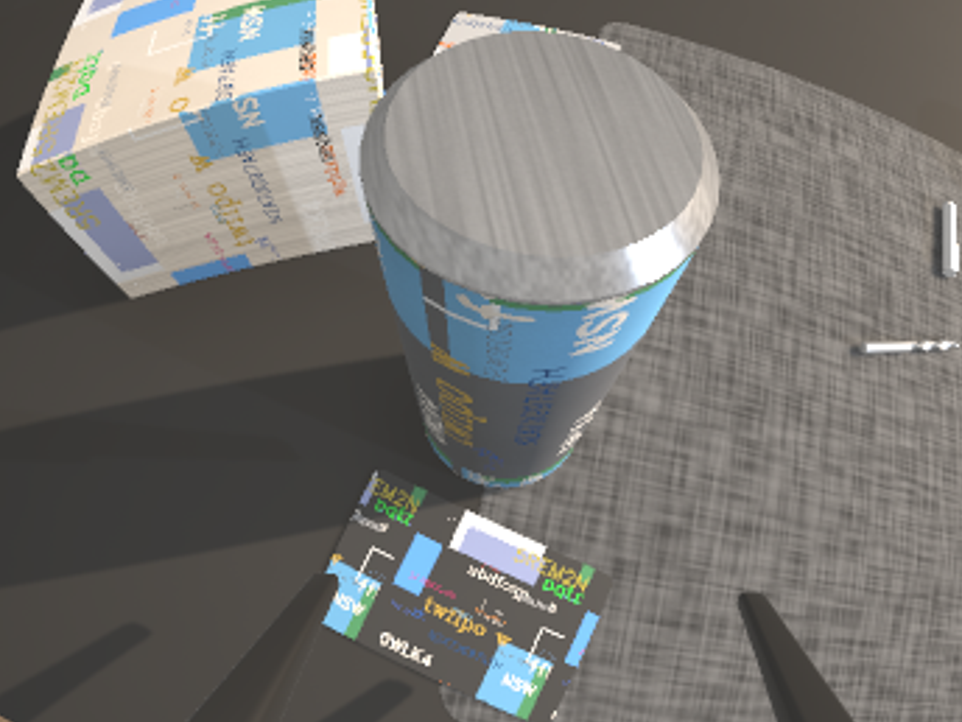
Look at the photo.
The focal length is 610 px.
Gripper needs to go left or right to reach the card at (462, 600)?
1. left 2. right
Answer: 1
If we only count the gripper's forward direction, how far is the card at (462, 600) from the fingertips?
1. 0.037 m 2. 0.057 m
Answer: 1
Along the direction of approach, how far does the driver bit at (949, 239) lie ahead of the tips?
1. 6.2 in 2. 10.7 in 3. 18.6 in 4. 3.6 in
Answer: 1
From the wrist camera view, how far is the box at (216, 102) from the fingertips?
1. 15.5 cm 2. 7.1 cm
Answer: 1
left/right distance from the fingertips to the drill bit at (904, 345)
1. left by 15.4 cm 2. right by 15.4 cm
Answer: 2
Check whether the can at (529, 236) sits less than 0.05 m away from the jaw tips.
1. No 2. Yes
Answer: 1
